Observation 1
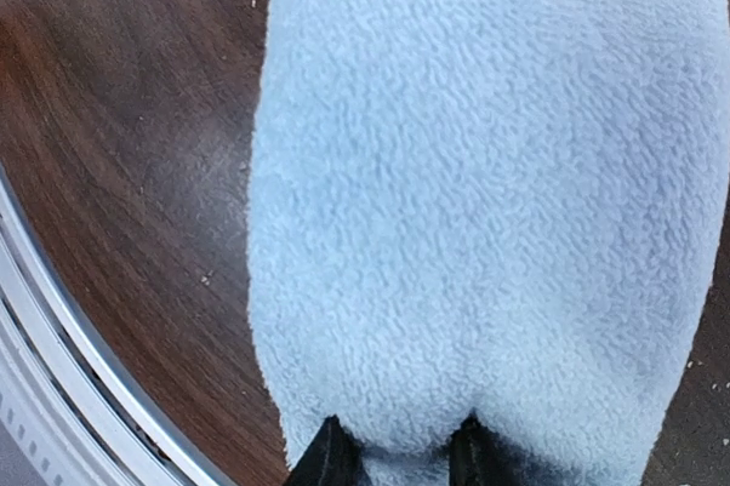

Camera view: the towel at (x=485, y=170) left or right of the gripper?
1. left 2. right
2

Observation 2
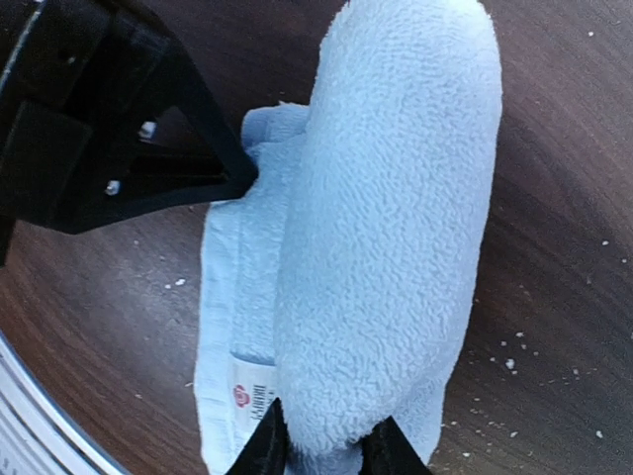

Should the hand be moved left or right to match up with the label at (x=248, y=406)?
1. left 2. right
1

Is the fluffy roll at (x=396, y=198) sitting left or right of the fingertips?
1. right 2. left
1

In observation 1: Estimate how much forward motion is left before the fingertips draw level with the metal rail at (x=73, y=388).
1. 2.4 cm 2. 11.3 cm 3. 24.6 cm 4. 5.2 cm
1

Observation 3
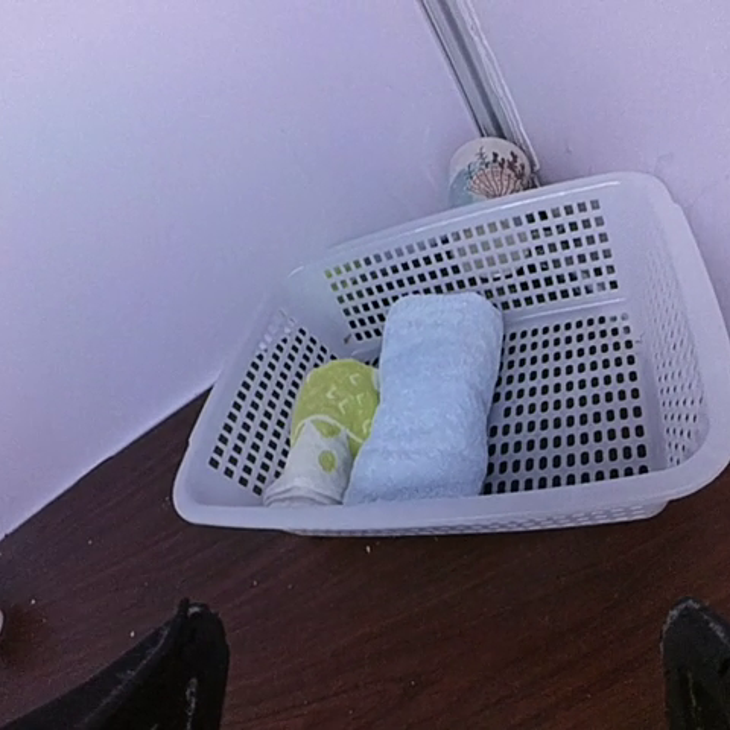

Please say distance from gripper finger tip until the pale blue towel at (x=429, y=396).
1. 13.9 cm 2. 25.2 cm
2

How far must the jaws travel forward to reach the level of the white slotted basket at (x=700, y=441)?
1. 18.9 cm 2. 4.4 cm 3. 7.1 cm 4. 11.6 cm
4

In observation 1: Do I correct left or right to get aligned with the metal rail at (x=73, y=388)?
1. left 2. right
1

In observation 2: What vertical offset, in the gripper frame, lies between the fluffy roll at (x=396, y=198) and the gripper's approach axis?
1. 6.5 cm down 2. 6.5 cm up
2

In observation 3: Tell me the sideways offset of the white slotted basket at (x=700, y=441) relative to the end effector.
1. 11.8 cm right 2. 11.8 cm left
1

